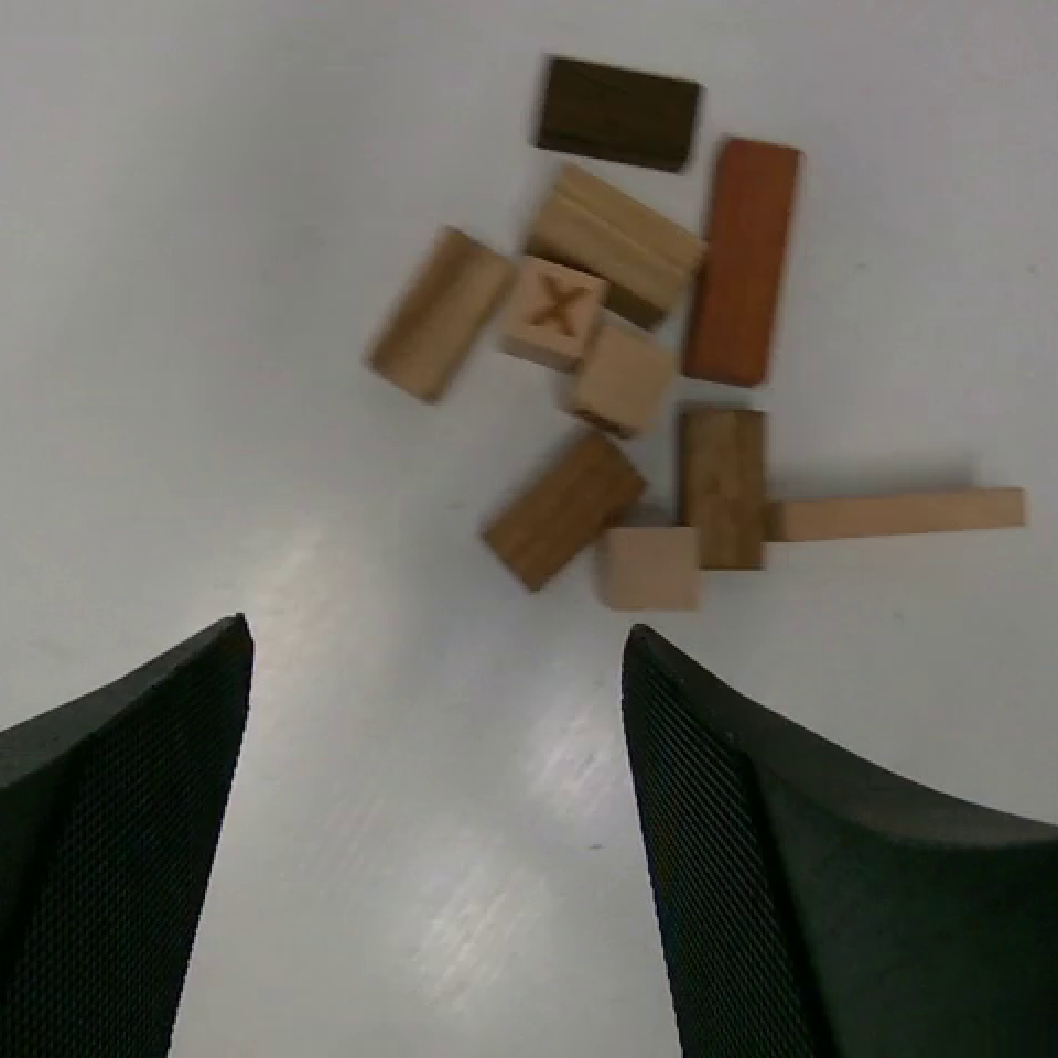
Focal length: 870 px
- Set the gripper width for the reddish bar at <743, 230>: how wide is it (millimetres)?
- Around 31 mm
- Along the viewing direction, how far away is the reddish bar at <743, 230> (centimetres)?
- Around 33.4 cm
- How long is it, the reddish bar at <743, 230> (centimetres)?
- Around 9.5 cm
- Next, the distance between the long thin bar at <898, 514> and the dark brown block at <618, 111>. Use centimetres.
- Around 19.1 cm
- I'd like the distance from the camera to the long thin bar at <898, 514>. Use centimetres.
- Around 33.3 cm
